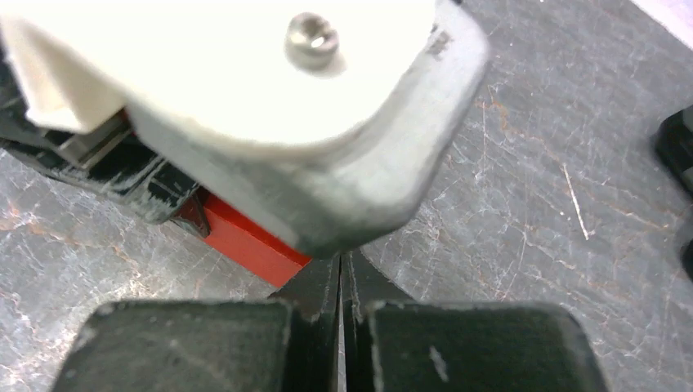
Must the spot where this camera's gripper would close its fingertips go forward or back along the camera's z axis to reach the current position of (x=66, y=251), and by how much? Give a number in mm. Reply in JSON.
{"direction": "forward", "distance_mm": 58}

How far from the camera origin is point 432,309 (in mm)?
34

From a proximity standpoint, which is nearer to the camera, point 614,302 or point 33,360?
point 33,360

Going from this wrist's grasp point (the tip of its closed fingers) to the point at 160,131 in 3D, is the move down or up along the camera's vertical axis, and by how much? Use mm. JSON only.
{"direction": "up", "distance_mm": 25}

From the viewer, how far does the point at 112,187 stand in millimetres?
80

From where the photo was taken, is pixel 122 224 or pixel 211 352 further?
pixel 122 224

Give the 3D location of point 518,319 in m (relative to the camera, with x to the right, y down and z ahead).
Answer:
(0.016, 0.012, 0.033)

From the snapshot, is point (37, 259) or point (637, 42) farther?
point (637, 42)

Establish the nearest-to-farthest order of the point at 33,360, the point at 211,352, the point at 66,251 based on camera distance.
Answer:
the point at 211,352 → the point at 33,360 → the point at 66,251

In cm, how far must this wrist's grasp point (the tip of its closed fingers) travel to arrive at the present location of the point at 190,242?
12.2

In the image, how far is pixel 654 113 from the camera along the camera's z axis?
1.186 ft

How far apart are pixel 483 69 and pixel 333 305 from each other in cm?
5.3

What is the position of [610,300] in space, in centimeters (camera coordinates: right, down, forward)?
(20.2, 7.9, 26.6)

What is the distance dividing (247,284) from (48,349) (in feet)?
0.35

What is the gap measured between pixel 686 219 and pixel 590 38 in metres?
0.21

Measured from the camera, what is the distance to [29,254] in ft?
0.67

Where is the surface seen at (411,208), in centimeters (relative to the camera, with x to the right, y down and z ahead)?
(0.8, 0.1, 4.2)

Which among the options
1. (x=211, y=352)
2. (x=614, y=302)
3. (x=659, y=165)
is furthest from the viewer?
(x=659, y=165)

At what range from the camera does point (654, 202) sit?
314 millimetres

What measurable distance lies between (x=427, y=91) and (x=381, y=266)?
20.5 centimetres

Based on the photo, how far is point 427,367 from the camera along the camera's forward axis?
30 mm

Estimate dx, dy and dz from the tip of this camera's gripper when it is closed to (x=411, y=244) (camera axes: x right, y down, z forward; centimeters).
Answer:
(4.9, 1.7, 10.3)

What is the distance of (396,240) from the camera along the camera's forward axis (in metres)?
0.25

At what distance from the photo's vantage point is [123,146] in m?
0.09

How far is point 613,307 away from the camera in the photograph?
0.866 feet

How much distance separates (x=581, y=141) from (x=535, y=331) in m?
0.36

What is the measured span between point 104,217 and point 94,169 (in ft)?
0.51
